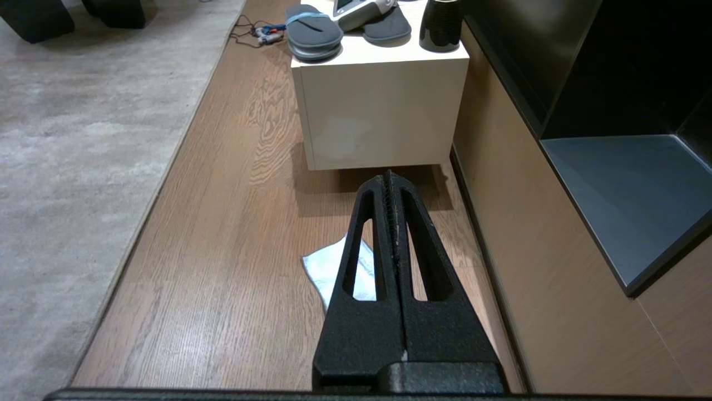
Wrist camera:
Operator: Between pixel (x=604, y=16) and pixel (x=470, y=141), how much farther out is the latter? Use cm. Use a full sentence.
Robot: The depth of pixel (x=470, y=141) exceeds that of pixel (x=604, y=16) by 46 centimeters.
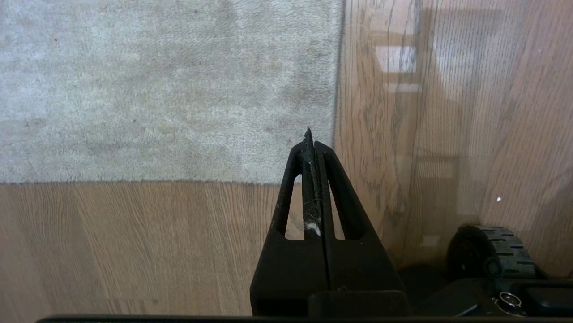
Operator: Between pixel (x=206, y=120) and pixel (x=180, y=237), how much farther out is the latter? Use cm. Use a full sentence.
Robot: The depth of pixel (x=180, y=237) exceeds that of pixel (x=206, y=120) by 9 centimeters.
